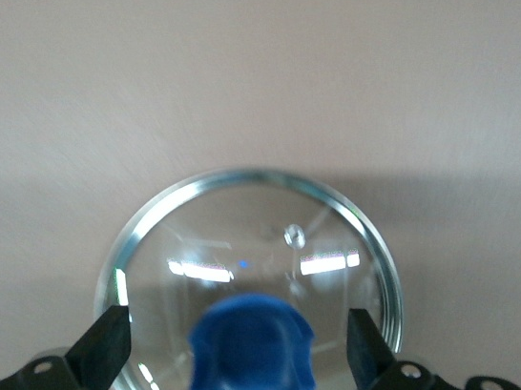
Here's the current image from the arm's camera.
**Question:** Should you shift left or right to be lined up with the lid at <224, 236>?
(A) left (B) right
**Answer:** A

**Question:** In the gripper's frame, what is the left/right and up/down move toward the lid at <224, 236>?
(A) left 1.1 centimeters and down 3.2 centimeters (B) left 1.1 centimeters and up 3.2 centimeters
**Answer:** B

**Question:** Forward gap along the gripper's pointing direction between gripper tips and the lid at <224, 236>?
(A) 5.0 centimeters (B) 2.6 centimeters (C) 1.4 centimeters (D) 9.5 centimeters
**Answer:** A

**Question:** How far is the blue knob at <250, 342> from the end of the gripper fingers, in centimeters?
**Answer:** 0.7 centimeters.

